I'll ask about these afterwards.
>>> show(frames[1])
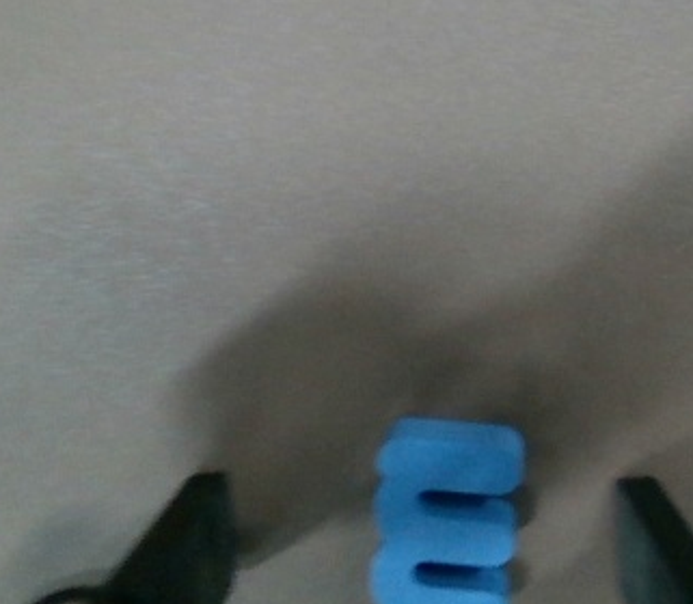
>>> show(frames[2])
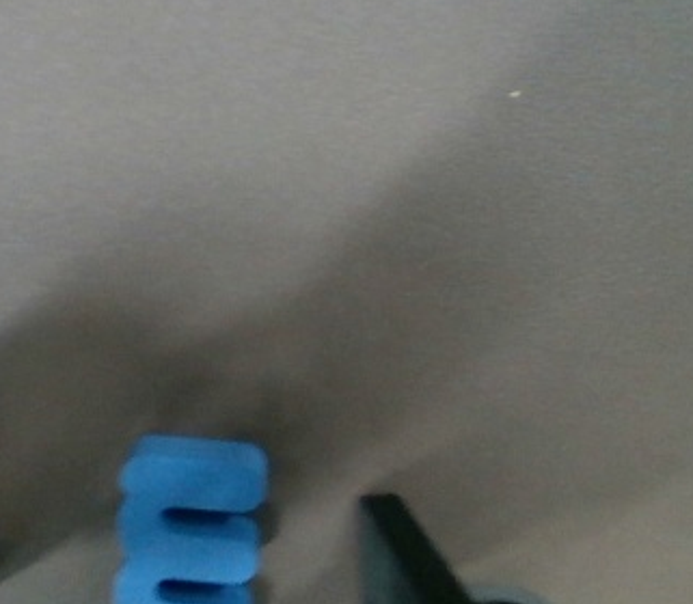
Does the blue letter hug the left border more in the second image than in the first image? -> Yes
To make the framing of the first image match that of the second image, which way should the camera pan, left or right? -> Right
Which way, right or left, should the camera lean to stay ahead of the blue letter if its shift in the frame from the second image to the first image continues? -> Right
